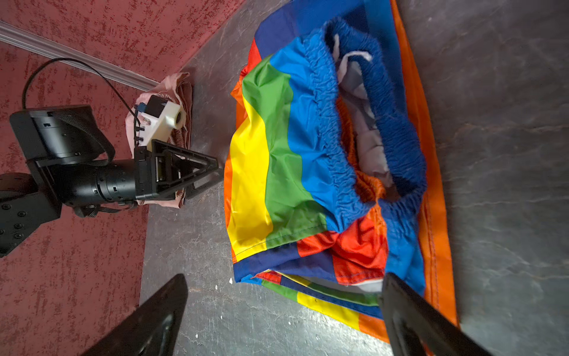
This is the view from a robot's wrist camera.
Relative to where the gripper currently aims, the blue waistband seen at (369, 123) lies 0.077 metres to the right and 0.047 metres up.
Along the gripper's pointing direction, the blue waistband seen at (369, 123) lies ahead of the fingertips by 0.106 metres.
